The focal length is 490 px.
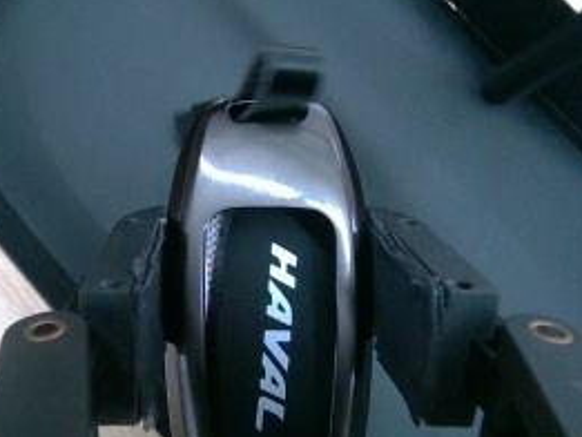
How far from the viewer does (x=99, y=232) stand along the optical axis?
146mm

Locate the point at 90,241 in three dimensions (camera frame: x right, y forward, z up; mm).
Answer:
(-63, 145, -7)

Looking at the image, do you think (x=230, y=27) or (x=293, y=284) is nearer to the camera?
(x=293, y=284)

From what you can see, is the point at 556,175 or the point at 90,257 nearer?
the point at 90,257

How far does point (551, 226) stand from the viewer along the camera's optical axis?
0.163 m

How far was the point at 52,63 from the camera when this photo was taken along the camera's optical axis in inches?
5.88

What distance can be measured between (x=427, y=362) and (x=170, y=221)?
0.051m

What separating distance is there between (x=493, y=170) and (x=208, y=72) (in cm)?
9.6

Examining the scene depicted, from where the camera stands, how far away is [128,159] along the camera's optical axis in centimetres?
14.9

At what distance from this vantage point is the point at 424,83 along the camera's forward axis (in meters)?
0.163

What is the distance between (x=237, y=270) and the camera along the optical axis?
0.292ft

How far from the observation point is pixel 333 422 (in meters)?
0.089

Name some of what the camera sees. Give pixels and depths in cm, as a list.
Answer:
- glossy black car key fob (266, 295): 8.9 cm
- dark oval tray (90, 74): 15.1 cm

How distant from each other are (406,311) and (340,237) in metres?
0.018

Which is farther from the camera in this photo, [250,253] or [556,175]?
[556,175]

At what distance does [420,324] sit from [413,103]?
0.336 ft

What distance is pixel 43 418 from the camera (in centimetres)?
5.0

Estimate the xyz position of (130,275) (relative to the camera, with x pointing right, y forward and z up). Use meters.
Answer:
(-0.025, 0.073, -0.009)
